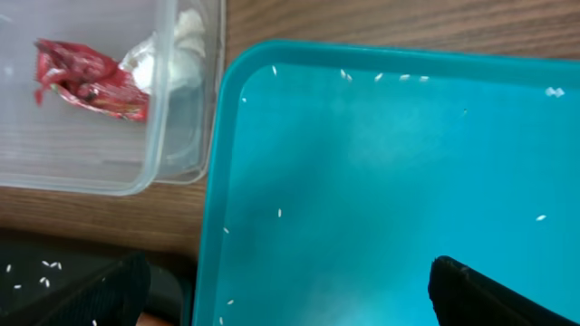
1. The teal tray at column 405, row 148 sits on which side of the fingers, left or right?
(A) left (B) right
B
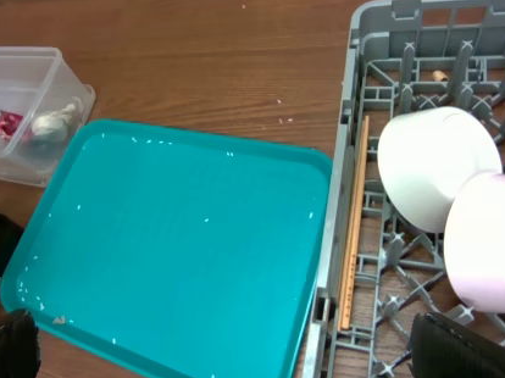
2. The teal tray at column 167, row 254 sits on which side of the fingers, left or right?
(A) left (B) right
A
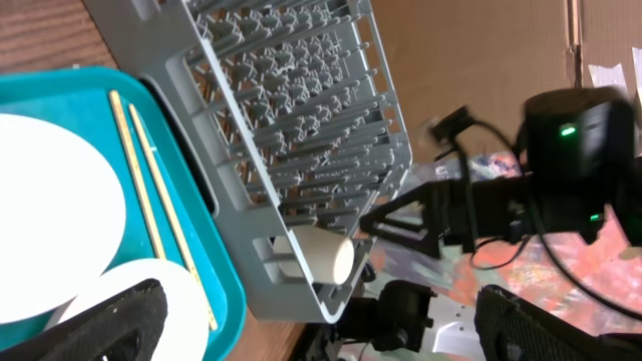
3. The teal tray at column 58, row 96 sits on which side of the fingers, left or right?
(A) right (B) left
B
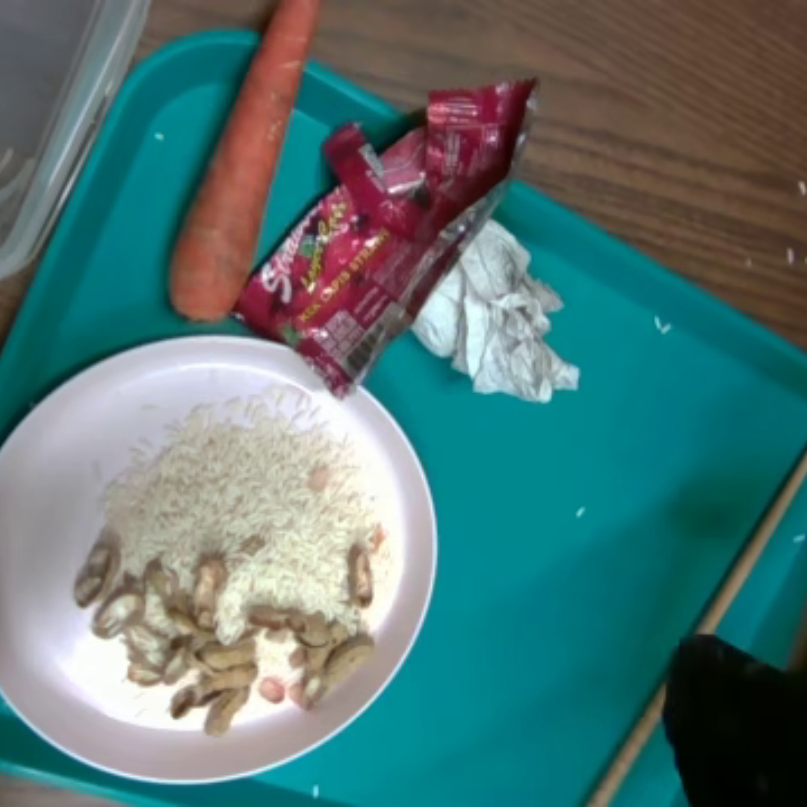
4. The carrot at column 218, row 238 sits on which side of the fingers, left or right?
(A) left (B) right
A
